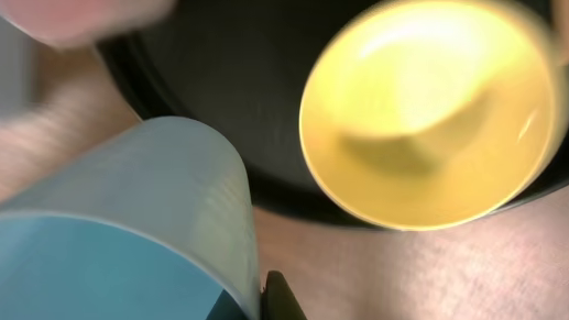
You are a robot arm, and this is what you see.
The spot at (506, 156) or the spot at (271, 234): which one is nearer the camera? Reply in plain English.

Comparing how far the spot at (506, 156) and the spot at (271, 234) are from the camera, the nearer is the spot at (506, 156).

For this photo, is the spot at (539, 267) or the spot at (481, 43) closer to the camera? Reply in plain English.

In the depth comparison of the spot at (539, 267) and the spot at (481, 43), the closer one is the spot at (481, 43).

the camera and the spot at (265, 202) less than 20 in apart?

Yes

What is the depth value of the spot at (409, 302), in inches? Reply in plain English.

The distance between the lens and the spot at (409, 302) is 11.3 in.

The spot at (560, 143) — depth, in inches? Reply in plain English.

The range from the camera to the spot at (560, 143) is 8.5 in.

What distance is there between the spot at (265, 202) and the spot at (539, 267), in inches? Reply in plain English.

The distance of the spot at (265, 202) from the spot at (539, 267) is about 7.5 in.

